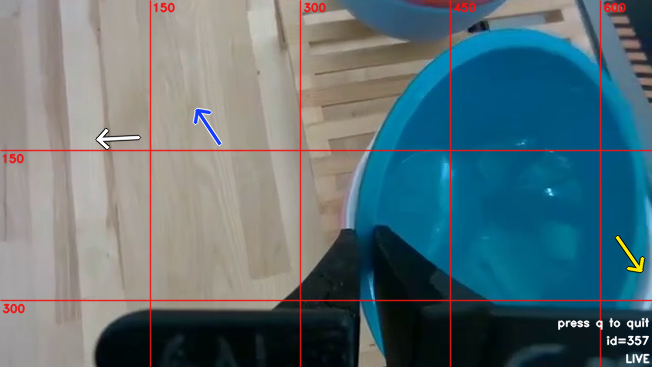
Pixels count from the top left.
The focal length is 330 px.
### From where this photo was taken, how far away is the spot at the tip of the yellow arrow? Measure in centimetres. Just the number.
14.2

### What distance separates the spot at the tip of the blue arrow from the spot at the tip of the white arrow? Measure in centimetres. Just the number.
12.1

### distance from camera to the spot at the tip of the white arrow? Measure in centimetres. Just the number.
39.4

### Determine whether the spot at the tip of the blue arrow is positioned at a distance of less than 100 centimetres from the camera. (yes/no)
Yes

